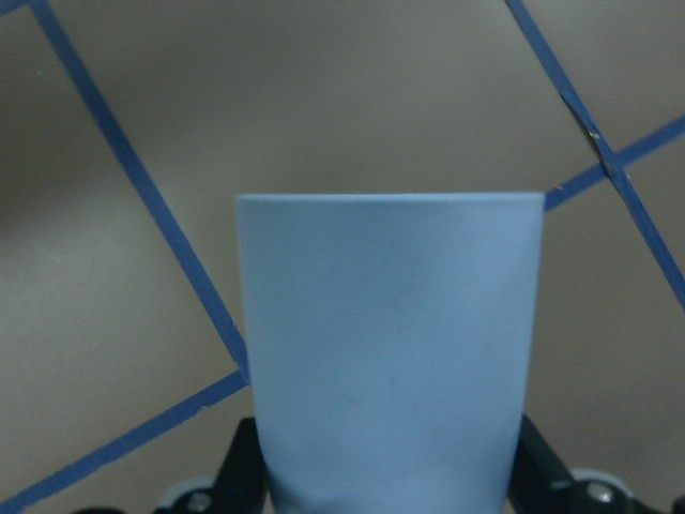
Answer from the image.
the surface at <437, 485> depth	12.2 centimeters
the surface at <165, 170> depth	27.0 centimeters
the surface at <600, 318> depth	28.7 centimeters
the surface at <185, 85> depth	27.4 centimeters
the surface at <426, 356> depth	11.4 centimeters
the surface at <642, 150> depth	29.5 centimeters
